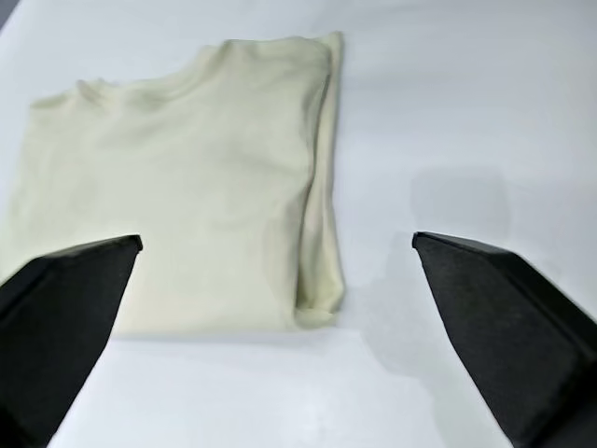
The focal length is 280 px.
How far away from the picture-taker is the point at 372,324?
0.16m

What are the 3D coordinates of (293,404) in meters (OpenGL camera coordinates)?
(-0.003, -0.096, -0.162)

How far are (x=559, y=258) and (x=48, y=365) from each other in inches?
8.01

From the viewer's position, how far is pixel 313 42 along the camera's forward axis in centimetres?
23.8

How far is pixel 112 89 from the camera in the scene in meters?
0.33

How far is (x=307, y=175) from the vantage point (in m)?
0.20

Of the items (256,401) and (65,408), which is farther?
(256,401)

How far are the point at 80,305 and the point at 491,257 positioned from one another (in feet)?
0.33

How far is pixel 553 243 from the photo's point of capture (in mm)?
145

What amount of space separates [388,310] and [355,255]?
0.121 feet

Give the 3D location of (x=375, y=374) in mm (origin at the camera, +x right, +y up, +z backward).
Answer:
(42, -75, -154)

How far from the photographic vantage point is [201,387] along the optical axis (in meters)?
0.18

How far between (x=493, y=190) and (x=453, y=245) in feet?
0.37

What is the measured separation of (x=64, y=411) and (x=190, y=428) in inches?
5.40

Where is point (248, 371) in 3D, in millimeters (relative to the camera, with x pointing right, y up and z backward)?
(-31, -83, -174)

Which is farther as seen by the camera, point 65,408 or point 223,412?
point 223,412

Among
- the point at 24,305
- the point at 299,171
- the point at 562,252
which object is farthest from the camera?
the point at 299,171

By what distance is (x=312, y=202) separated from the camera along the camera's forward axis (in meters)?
0.19

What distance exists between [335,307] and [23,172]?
0.40 meters

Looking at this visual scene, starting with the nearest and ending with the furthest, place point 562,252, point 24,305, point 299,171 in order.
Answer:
point 24,305
point 562,252
point 299,171

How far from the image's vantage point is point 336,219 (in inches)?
7.35

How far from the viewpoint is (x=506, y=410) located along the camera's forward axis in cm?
6.0

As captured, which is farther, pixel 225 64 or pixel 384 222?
pixel 225 64
